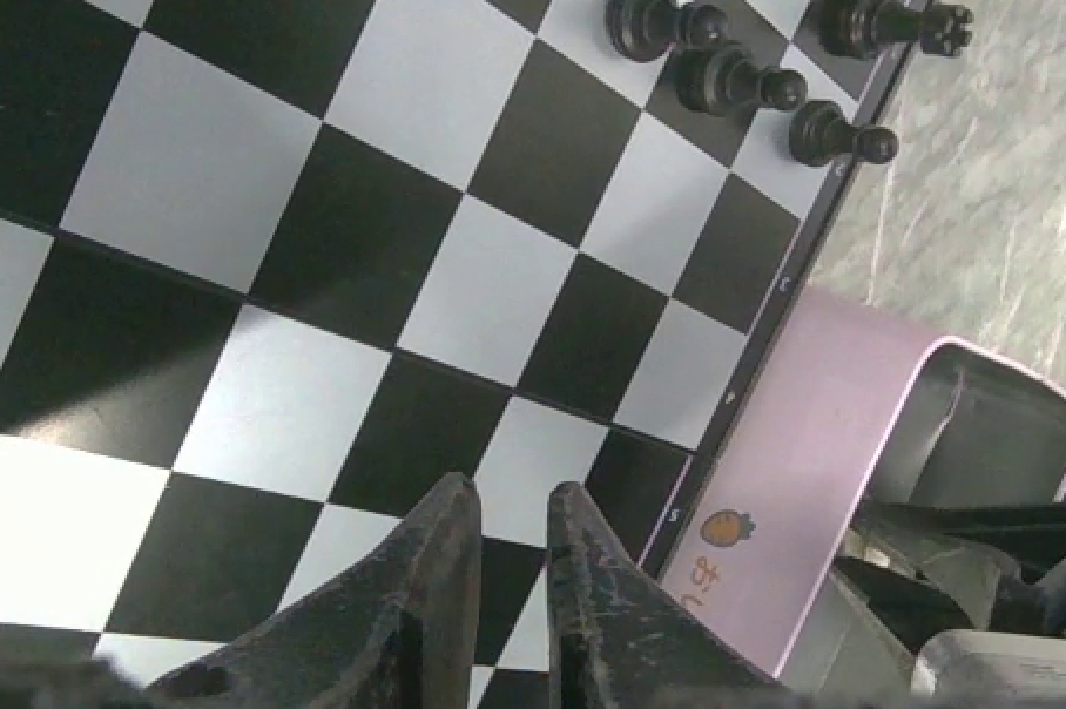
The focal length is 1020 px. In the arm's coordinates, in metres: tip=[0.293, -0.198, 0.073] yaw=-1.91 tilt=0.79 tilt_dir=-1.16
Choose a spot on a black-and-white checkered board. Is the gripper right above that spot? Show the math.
Black-and-white checkered board: at (144, 207)
Spot straight below the gripper: (353, 383)
Gap right in the image ≈ -0.033 m
Gap up in the image ≈ 0.037 m
Image right, in the arm's axes = (cos(yaw), sin(yaw)) = (cos(-1.91), sin(-1.91)) = (-0.333, -0.943)
Image up, in the arm's axes = (-sin(yaw), cos(yaw)) = (0.943, -0.333)
Move = gap right × image right + gap up × image up = -0.033 × (-0.333, -0.943) + 0.037 × (0.943, -0.333) = (0.046, 0.019) m
New position = tip + move = (0.293, -0.198) + (0.046, 0.019) = (0.339, -0.179) m
Distance to move = √(0.046² + 0.019²) = 0.050 m
Lined up (within 0.02 m)? 0.050 ≥ 0.02, so no
